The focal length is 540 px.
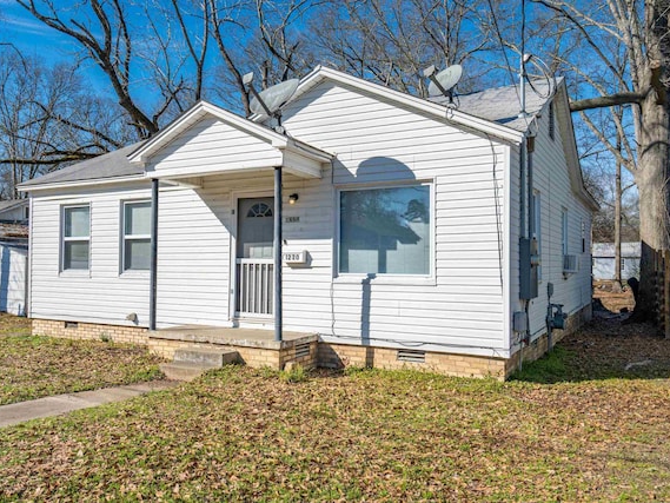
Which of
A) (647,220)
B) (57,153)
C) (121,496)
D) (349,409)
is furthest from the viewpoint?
(57,153)

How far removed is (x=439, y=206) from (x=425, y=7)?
1744cm

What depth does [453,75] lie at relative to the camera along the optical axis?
7937 mm

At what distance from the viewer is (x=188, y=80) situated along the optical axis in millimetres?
24006

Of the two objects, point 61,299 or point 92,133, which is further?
point 92,133

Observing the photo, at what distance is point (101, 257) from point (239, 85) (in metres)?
15.5

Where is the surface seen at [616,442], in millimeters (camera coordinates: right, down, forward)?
(2525, 1714, 4963)

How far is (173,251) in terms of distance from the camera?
9.33 metres

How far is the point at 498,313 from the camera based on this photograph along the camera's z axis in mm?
6939

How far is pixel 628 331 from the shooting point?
12395 mm

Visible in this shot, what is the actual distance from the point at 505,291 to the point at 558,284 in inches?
162

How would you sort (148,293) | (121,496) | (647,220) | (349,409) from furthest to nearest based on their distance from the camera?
(647,220), (148,293), (349,409), (121,496)

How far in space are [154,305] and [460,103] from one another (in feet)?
20.2

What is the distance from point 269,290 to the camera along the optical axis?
8.53 meters

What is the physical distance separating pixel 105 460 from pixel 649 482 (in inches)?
160

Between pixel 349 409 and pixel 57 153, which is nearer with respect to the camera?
pixel 349 409

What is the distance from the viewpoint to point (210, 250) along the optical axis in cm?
897

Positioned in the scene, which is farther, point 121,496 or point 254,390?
point 254,390

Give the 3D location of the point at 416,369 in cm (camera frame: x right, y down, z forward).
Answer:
(110, 160, 740)

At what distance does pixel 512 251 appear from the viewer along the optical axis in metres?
7.08

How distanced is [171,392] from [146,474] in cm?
243

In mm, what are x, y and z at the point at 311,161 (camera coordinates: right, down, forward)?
(-341, -1286, 7810)

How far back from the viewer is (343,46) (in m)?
23.6
